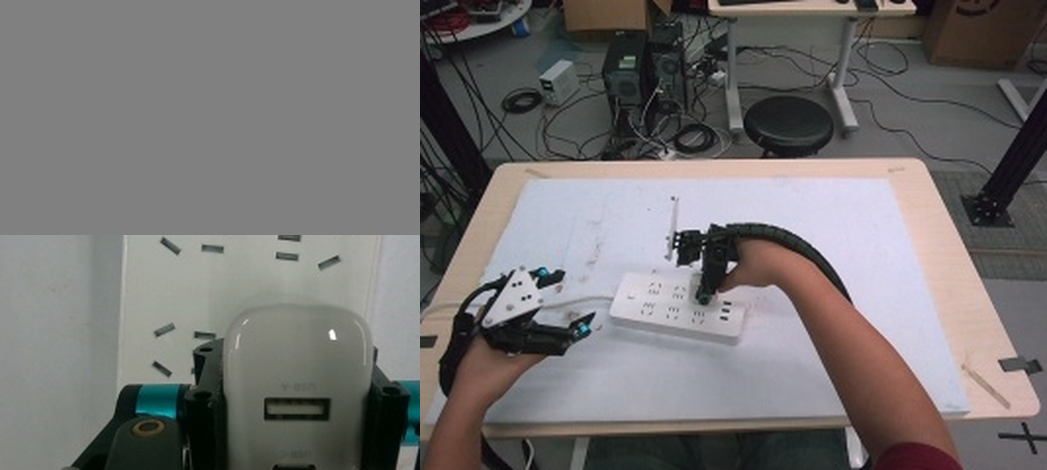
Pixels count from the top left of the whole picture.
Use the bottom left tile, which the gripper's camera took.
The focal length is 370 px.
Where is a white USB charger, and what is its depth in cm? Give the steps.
Position in the image: (295, 356)
Edge pixels: (227, 416), (363, 421)
Apparent span = sqrt((363 - 227)^2 + (421 - 416)^2) = 136 px
True span: about 3.4 cm
Distance = focal length * true span / apparent span = 370 * 3.4 / 136 = 9.2 cm
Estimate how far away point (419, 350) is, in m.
0.16
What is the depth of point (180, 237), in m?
0.12
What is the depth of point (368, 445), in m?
0.09
